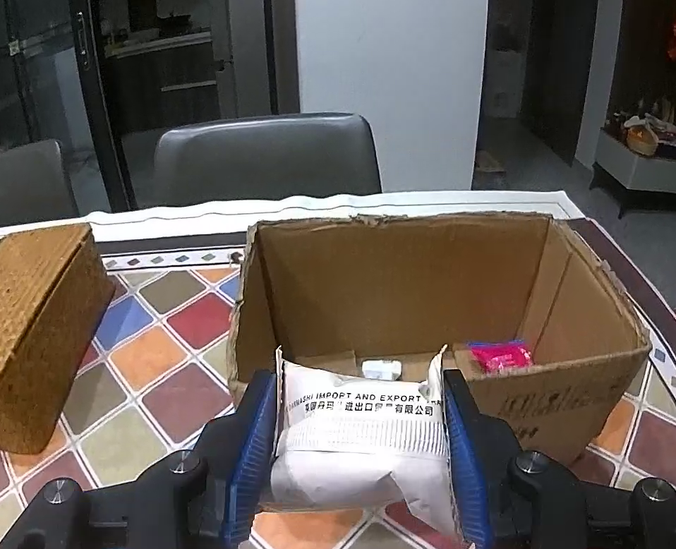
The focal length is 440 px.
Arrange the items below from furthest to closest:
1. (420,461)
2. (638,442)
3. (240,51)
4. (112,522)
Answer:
(240,51) → (638,442) → (420,461) → (112,522)

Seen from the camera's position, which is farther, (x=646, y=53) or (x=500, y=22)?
(x=500, y=22)

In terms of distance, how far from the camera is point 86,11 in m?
1.111

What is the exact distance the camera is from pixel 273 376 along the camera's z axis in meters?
0.108

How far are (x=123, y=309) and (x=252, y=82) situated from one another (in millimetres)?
1172

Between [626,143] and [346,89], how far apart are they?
1636 mm

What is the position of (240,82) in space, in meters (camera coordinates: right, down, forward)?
(-0.361, -0.695, 1.447)

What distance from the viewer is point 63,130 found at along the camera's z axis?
144.4 cm

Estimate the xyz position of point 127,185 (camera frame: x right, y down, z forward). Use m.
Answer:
(-0.849, -0.355, 1.577)

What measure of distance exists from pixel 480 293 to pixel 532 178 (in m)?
2.402

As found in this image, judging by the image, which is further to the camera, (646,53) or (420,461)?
(646,53)

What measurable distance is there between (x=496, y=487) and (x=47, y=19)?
1.836m

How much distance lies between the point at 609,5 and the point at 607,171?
100.7cm

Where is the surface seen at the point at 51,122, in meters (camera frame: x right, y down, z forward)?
(-1.175, -0.612, 1.409)

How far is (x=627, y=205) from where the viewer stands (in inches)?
80.99

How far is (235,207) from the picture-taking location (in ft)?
2.132

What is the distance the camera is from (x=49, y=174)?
723mm

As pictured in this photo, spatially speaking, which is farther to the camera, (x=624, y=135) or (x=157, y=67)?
(x=157, y=67)

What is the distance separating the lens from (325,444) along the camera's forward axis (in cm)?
9.4

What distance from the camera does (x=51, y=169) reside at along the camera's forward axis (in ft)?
2.368

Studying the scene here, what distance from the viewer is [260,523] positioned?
275 millimetres

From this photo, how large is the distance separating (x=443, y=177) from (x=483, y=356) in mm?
1222

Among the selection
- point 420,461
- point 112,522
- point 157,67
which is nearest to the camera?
point 112,522
